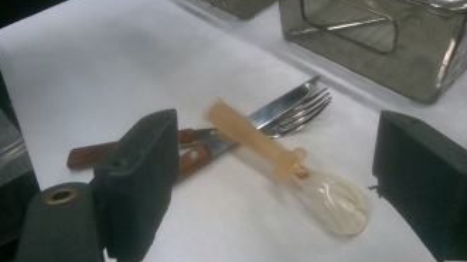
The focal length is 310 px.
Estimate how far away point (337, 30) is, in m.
0.294
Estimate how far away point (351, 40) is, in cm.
23.6
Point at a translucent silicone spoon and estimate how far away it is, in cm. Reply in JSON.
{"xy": [336, 201], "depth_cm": 18.2}
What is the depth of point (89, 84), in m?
0.309
